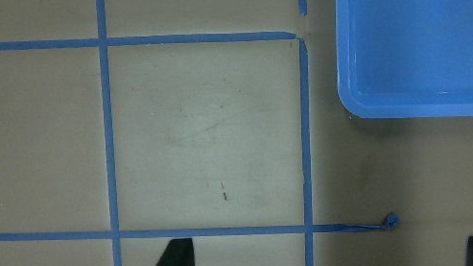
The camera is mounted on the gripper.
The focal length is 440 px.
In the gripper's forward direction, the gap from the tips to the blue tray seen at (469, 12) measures 38 centimetres.
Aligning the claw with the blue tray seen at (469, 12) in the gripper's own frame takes 19 centimetres to the right and 10 centimetres up.
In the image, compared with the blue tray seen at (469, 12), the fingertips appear lower.
